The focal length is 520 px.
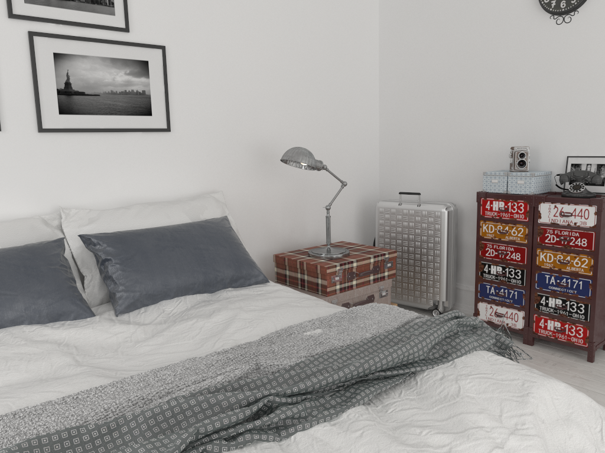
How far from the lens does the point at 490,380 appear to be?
5.33ft

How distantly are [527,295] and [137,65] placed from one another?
267cm

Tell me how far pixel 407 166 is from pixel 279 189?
1.11m

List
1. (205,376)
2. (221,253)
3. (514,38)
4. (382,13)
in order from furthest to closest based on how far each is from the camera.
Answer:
(382,13) > (514,38) > (221,253) > (205,376)

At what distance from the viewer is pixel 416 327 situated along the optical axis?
191 cm

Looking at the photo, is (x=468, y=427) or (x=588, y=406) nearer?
(x=468, y=427)

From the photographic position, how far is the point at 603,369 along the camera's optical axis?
2882 millimetres

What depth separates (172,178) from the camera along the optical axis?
124 inches

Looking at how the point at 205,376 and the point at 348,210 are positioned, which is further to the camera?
the point at 348,210

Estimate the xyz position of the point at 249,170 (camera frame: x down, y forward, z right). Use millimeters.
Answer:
(-377, 3497, -357)

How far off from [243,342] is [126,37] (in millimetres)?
1886

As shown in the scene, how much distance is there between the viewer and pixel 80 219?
2643 mm

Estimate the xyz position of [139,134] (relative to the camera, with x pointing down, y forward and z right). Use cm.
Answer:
(-52, 298, -93)

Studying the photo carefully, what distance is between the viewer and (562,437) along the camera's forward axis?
1.50m

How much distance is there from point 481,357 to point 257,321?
0.86 meters

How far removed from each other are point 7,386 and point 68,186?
1355 mm

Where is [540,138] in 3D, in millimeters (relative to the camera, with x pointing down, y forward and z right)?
(-560, 3320, 1507)

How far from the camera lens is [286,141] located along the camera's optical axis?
3.68 metres

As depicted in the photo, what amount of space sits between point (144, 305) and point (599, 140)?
269 cm

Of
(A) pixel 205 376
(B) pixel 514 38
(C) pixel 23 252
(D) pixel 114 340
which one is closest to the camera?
(A) pixel 205 376

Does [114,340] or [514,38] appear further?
[514,38]

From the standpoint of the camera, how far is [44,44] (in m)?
2.60

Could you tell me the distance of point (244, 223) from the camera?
3.52 meters
